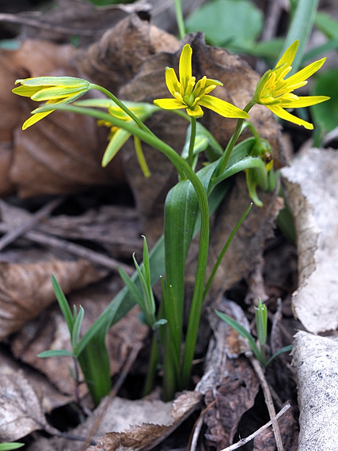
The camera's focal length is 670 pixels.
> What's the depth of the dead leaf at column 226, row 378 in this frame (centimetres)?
22.7 centimetres, roughly.
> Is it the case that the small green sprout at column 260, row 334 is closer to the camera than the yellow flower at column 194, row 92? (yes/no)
no
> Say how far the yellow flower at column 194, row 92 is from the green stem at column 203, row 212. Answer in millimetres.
Best guess: 34 millimetres.
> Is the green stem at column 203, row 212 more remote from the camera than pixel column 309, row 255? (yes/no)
no
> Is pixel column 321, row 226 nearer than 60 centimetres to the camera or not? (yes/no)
yes
